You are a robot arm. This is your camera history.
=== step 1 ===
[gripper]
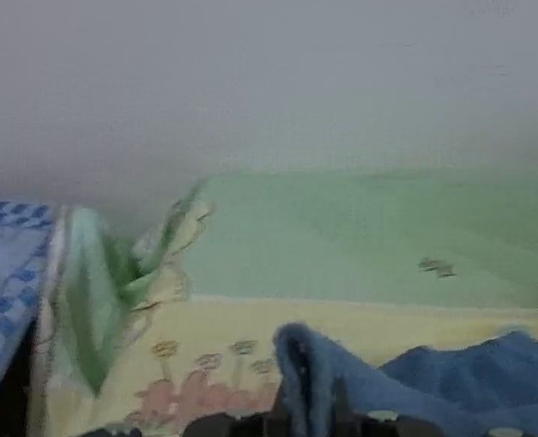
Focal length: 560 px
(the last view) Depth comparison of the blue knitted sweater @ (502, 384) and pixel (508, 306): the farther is pixel (508, 306).
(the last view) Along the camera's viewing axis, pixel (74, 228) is 24.1 inches out.
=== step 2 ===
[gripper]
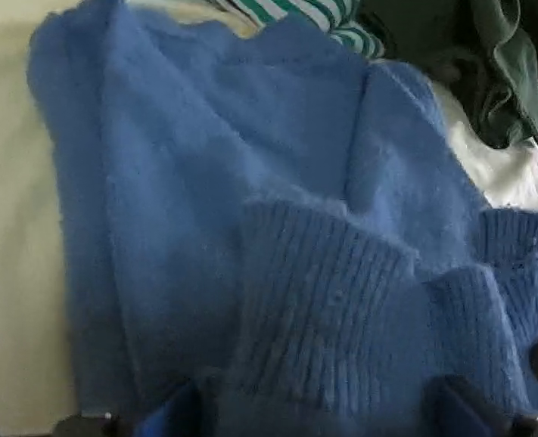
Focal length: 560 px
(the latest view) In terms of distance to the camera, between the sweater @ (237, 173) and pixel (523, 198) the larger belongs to pixel (523, 198).
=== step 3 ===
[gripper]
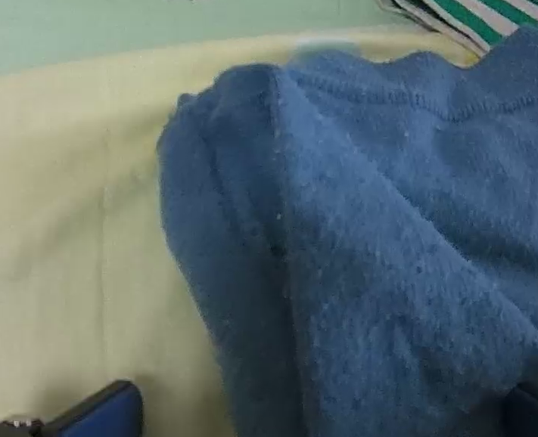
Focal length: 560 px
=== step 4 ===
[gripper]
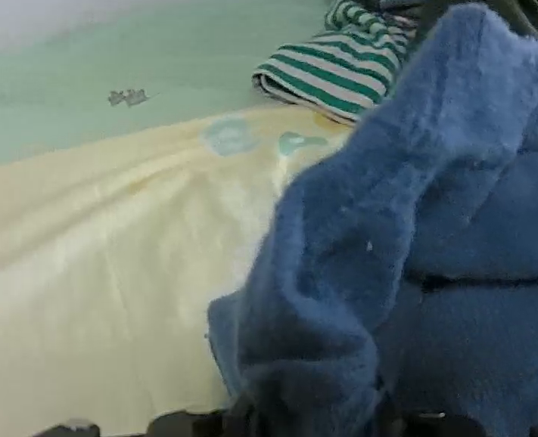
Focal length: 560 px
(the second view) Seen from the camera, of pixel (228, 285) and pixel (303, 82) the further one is pixel (303, 82).
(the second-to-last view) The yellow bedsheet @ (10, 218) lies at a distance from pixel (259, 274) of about 3.9 inches.
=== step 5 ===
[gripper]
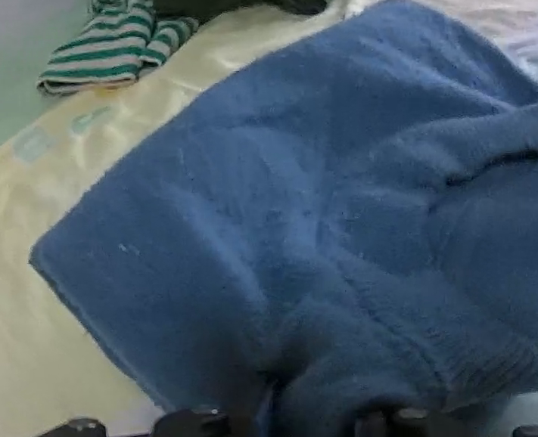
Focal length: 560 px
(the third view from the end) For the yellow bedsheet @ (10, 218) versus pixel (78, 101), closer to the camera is the yellow bedsheet @ (10, 218).
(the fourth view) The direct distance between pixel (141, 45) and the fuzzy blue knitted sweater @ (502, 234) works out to 16.8 inches.
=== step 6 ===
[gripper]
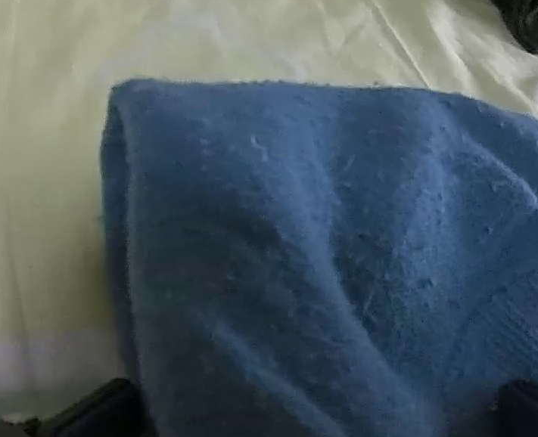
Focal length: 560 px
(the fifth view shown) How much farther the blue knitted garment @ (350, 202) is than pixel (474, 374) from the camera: 2.0 inches.
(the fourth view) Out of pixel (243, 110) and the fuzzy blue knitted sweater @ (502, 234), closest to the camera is the fuzzy blue knitted sweater @ (502, 234).
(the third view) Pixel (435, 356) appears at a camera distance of 5.2 inches.
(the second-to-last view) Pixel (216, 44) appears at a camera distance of 18.0 inches.
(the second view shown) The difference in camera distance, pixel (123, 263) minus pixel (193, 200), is -1.2 inches.
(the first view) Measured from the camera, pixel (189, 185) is 27.9 inches away.
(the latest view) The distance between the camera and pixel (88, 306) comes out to 6.6 inches.
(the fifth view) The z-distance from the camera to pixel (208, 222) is 7.2 inches.
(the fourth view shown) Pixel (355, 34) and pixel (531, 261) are 13.0 inches apart.
